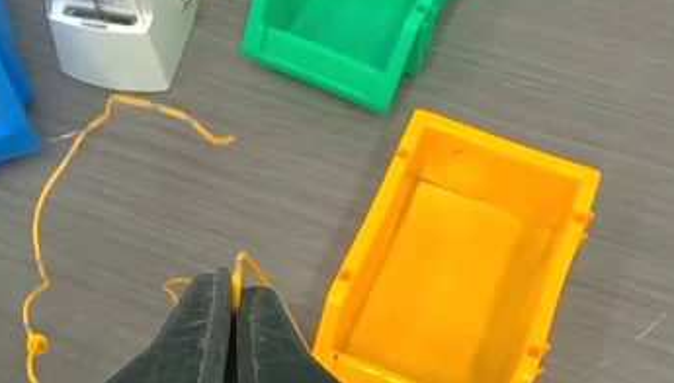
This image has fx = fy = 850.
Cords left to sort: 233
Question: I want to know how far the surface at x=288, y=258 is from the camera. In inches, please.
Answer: approx. 23.1 inches

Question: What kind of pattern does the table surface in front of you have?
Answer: Fine grey streaks, like wood grain

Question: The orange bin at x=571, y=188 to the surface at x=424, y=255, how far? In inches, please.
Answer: approx. 4.2 inches

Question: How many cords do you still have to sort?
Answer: I still have 233 cords left to sort.

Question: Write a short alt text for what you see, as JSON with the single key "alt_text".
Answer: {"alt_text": "A dark gripper holding a yellow cord above a grey surface with plastic bins"}

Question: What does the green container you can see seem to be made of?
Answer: It seems to be made of plastic.

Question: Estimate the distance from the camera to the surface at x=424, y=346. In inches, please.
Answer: approx. 22.0 inches

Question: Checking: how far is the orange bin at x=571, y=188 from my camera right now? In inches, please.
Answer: approx. 21.2 inches

